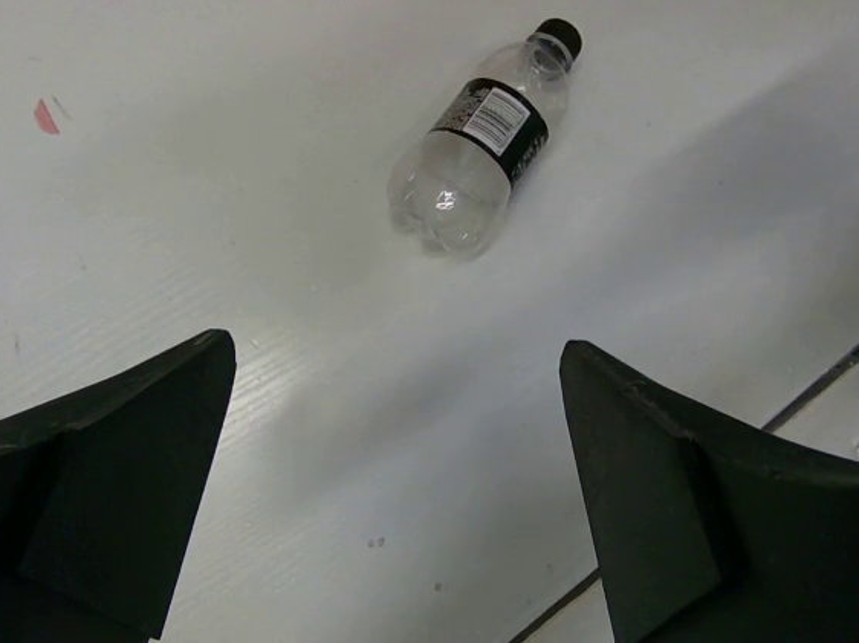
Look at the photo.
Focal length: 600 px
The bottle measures 2.1 in across.
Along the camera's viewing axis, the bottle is 11.9 in out.
